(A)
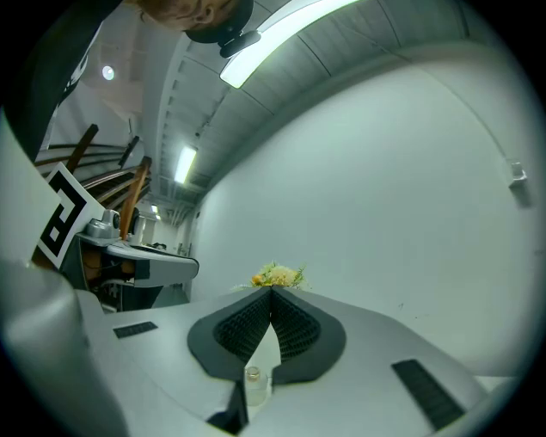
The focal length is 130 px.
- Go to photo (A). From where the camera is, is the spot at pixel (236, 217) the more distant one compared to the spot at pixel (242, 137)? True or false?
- False.
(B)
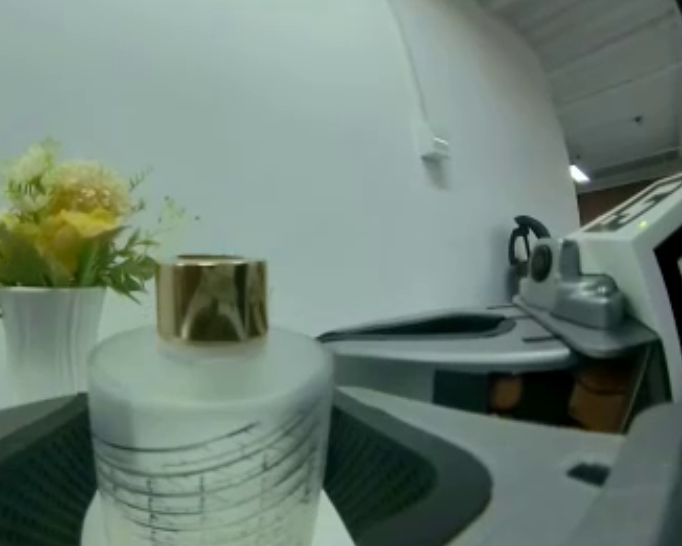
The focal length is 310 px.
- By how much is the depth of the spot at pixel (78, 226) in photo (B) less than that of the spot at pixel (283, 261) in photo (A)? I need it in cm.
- 51.2 cm.
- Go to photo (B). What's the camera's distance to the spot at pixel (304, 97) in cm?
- 55.6 cm.
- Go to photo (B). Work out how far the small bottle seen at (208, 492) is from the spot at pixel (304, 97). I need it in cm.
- 62.7 cm.
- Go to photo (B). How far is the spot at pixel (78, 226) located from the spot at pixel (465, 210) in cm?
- 92.1 cm.
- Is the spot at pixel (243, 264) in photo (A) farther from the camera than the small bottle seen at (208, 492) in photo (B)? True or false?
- True.
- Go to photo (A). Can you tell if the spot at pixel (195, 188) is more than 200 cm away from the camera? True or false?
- True.
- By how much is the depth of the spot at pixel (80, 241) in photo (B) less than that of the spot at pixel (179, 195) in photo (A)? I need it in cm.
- 295.4 cm.
